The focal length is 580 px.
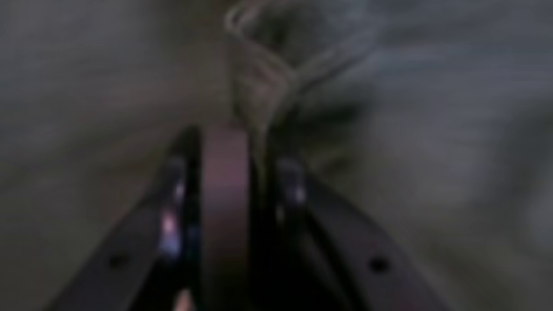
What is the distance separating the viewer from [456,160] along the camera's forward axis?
0.457ft

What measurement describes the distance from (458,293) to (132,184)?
3.55 inches

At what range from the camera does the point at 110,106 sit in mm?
160

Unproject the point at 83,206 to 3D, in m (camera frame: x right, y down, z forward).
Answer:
(-0.056, 0.015, 0.163)

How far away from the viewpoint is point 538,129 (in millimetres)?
135

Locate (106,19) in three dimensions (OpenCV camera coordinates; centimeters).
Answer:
(-4.6, -3.7, 15.9)

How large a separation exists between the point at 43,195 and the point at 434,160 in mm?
110

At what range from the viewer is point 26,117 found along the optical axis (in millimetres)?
166

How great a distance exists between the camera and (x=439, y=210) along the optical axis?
14.0 centimetres

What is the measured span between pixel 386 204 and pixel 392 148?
1.4cm

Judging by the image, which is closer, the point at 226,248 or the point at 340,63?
the point at 226,248

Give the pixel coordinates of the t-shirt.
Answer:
(295, 21)

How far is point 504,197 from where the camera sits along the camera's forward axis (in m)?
0.137

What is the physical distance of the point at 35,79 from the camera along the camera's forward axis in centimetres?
16.5

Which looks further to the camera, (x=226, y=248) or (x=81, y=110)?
(x=81, y=110)

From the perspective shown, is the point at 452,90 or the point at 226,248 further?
the point at 452,90

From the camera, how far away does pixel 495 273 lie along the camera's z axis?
0.137m

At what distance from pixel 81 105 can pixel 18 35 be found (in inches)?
1.11
